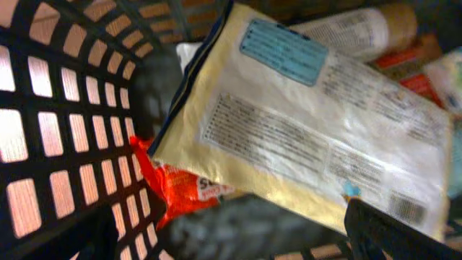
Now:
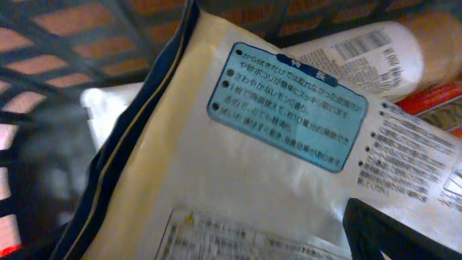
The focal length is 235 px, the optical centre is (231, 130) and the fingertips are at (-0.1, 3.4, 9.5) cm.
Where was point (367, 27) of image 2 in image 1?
[357, 10]
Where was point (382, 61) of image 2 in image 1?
[363, 31]
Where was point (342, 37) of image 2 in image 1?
[341, 16]
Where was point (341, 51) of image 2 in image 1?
[339, 24]
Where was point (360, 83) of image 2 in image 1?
[349, 44]
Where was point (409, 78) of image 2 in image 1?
[379, 43]
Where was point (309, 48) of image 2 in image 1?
[320, 23]
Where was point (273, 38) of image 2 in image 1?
[296, 17]
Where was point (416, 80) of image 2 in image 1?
[383, 44]
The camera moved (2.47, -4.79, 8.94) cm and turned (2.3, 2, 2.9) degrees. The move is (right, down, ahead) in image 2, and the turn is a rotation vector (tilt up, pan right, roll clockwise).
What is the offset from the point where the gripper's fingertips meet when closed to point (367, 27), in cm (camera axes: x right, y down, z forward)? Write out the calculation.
Same point in image 1: (357, 10)
Lens distortion: small
Without the rotation = (357, 10) rotated by (-2.3, -2, -2.9) degrees = (339, 18)
Parallax in x = 339 - 367 = -28 px
Pixels from centre = 339 - 231 = 108 px
Depth = (focal length * move right - pixels from centre * move ahead) / parallax = (235 * 2.47 - 108 * 8.94) / (-28) = (580.45 - 965.52) / (-28) = -385.07 / (-28) = 13.8 cm
Right of the camera = (x - centre x) * depth / focal length = (367 - 231) * 13.8 / 235 = 8.0 cm
Down from the camera = (y - centre y) * depth / focal length = (27 - 130) * 13.8 / 235 = -6.0 cm
Offset = (right, down, depth) - fingertips = (8.0, -6.0, 13.8) - (-0.1, 3.4, 9.5) = (8.1, -9.4, 4.3) cm
Is that point where the fingertips would close? no
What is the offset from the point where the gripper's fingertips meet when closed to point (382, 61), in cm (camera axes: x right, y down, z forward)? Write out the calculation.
Same point in image 1: (363, 31)
Lens distortion: small
Without the rotation = (363, 31) rotated by (-2.3, -2, -2.9) degrees = (346, 38)
Parallax in x = 346 - 382 = -36 px
Pixels from centre = 346 - 231 = 115 px
Depth = (focal length * move right - pixels from centre * move ahead) / parallax = (235 * 2.47 - 115 * 8.94) / (-36) = (580.45 - 1028.1) / (-36) = -447.65 / (-36) = 12.4 cm
Right of the camera = (x - centre x) * depth / focal length = (382 - 231) * 12.4 / 235 = 8.0 cm
Down from the camera = (y - centre y) * depth / focal length = (61 - 130) * 12.4 / 235 = -3.6 cm
Offset = (right, down, depth) - fingertips = (8.0, -3.6, 12.4) - (-0.1, 3.4, 9.5) = (8.1, -7.0, 2.9) cm
Is that point where the fingertips would close? no
